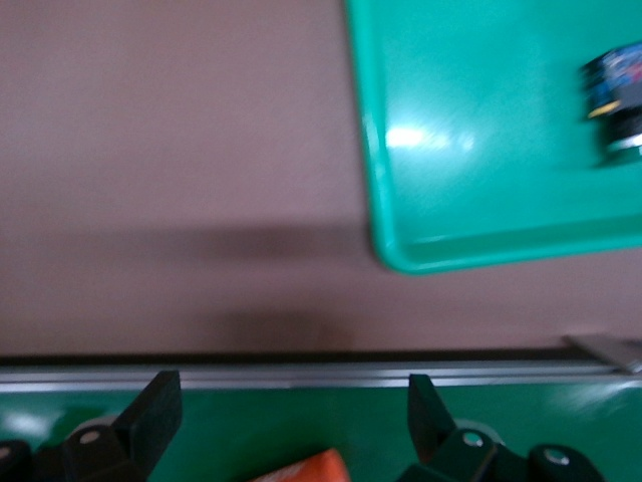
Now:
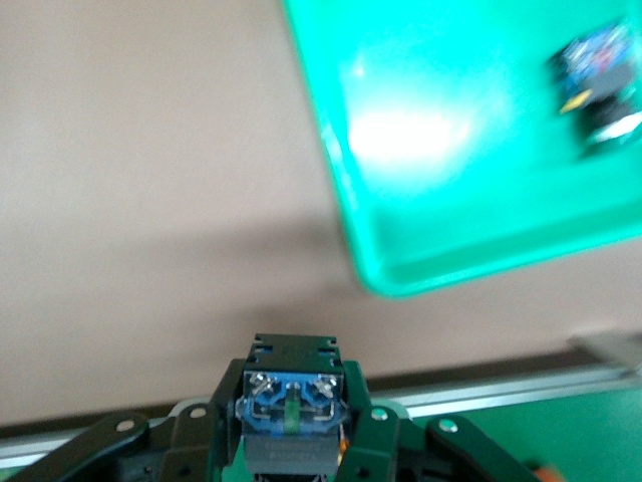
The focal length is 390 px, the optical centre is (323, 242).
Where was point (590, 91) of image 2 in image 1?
[618, 102]
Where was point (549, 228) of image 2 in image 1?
[560, 228]
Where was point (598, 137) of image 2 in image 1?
[620, 145]
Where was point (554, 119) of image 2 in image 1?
[579, 124]
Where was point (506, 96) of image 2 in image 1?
[537, 97]
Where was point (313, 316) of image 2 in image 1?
[324, 285]
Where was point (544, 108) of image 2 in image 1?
[572, 112]
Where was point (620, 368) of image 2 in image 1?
[612, 365]
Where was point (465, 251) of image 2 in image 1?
[479, 240]
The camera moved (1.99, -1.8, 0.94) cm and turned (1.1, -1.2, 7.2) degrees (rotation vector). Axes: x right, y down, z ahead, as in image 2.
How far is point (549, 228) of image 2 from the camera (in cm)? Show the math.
In image 1: (560, 228)
Lens distortion: small
Without the rotation = (560, 228) rotated by (-1.1, 1.2, -7.2) degrees = (568, 205)
Parallax in y = 205 - 228 = -23 px
Pixels from centre = 205 - 242 = -37 px
Depth = (focal length · move down - pixels from centre · move ahead) / parallax = (390 · (-1.8) - (-37) · 0.94) / (-23) = (-702 - (-34.78)) / (-23) = -667.22 / (-23) = 29.0 cm
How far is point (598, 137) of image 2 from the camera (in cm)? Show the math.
In image 1: (620, 145)
Lens distortion: small
Without the rotation = (620, 145) rotated by (-1.1, 1.2, -7.2) degrees = (617, 114)
Parallax in y = 114 - 137 = -23 px
Pixels from centre = 114 - 242 = -128 px
Depth = (focal length · move down - pixels from centre · move ahead) / parallax = (390 · (-1.8) - (-128) · 0.94) / (-23) = (-702 - (-120.32)) / (-23) = -581.68 / (-23) = 25.3 cm
